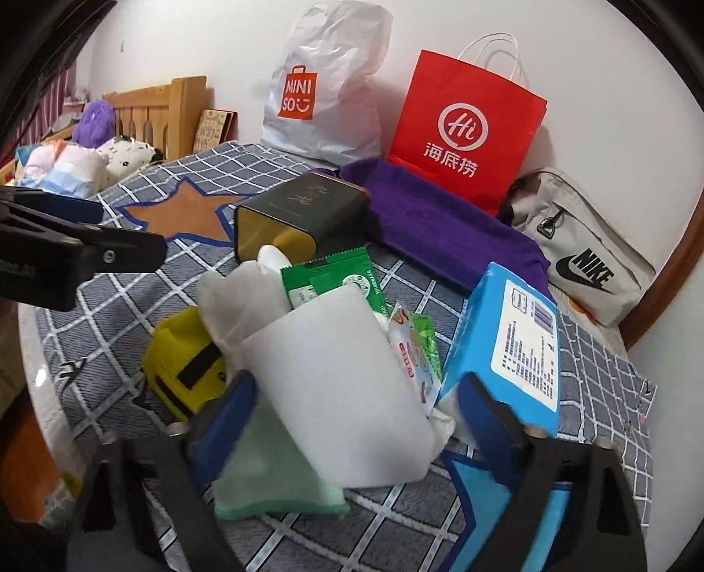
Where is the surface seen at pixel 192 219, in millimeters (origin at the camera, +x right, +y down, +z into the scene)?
(-184, -89, 251)

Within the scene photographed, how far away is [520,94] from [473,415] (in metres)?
0.462

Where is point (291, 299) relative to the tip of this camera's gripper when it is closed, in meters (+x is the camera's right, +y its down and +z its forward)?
(-0.036, -0.037, 0.011)

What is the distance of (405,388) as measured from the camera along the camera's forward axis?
0.102 meters

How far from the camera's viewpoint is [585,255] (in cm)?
33.4

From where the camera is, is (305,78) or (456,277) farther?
(305,78)

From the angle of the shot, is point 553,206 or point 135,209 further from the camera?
point 553,206

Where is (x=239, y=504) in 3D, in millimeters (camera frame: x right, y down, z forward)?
(-58, 100, 95)

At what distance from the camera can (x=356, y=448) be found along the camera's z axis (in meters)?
0.094

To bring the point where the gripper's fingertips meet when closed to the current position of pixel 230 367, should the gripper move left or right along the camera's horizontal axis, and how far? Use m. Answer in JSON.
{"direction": "left", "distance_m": 0.066}

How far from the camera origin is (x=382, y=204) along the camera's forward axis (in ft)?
1.239

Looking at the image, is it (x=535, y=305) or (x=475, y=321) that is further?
(x=535, y=305)

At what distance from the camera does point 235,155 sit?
0.396 m

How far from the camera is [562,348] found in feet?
0.845

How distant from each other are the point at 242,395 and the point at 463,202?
0.438 meters

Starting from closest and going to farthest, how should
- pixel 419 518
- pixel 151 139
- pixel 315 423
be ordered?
1. pixel 315 423
2. pixel 419 518
3. pixel 151 139

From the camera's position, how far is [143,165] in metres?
0.744

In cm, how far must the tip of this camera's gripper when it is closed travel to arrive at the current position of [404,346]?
2.7

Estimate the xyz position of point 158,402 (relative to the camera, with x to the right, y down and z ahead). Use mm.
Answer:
(-124, 64, 126)

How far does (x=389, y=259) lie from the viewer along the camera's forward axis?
292mm

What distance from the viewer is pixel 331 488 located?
0.111 metres

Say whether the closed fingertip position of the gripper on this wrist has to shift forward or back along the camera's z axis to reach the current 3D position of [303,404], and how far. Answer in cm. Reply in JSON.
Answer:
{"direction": "back", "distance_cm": 3.3}

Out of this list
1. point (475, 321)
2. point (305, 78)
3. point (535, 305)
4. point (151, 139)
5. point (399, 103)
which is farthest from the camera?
point (151, 139)

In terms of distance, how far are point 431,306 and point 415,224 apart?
0.492ft

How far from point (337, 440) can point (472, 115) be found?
1.536 feet

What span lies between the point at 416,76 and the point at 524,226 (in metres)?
0.325

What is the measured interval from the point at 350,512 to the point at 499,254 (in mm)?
390
